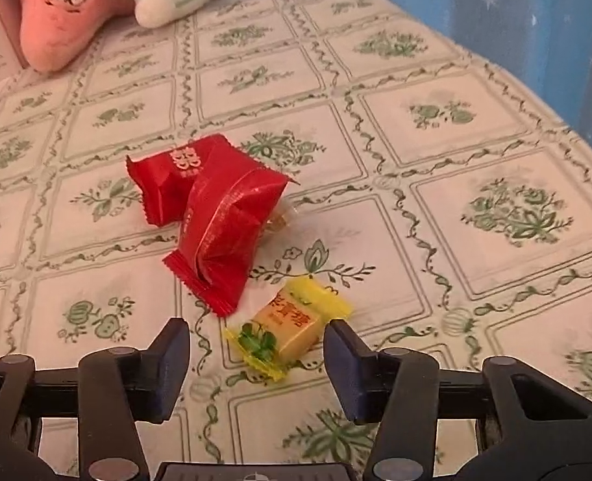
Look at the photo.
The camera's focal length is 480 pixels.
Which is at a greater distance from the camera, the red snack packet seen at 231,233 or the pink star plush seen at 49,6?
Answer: the pink star plush
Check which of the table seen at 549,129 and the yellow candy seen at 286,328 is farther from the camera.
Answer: the table
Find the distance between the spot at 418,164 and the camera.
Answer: 245 mm
